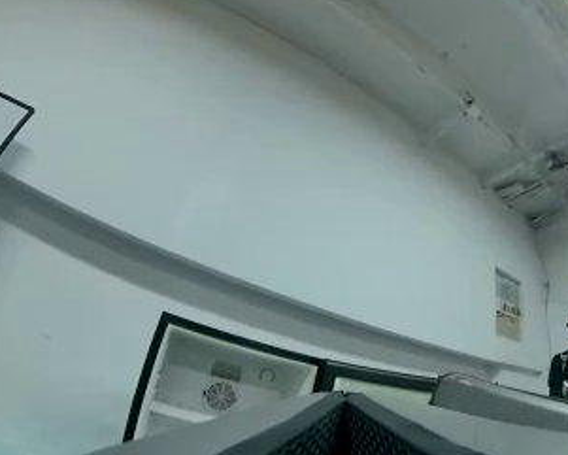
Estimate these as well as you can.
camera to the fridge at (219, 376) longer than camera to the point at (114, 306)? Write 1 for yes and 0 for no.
0
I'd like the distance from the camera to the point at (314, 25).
From where the picture was taken, the point at (314, 25) is about 5.5 ft away.
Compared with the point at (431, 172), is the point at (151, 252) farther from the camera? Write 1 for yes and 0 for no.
0
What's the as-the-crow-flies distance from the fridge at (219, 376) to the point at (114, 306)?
Taking depth into account, the fridge at (219, 376) and the point at (114, 306) are 2.0 ft apart.
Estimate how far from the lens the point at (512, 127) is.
The picture puts the point at (512, 127) at a depth of 5.7 ft.
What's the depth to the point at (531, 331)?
The camera is separated from the point at (531, 331) by 5.4 ft.
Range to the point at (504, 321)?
Relative to the camera, the point at (504, 321) sits at a depth of 5.2 ft.
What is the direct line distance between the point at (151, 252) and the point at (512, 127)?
Going straight from the point at (151, 252) to the point at (512, 127) covers 8.4 ft.
